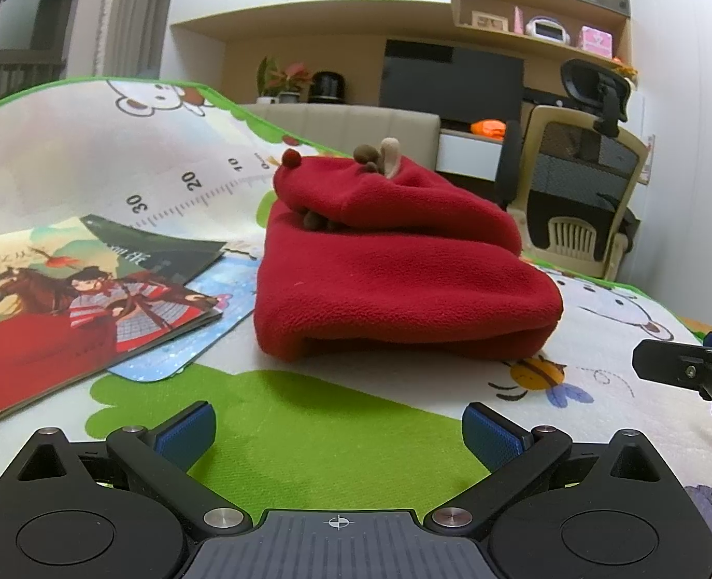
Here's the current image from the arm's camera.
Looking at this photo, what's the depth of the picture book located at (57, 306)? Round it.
23 cm
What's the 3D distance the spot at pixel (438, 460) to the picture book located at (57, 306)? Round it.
28 cm
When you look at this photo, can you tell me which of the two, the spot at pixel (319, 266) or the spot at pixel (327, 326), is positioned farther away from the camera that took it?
the spot at pixel (319, 266)
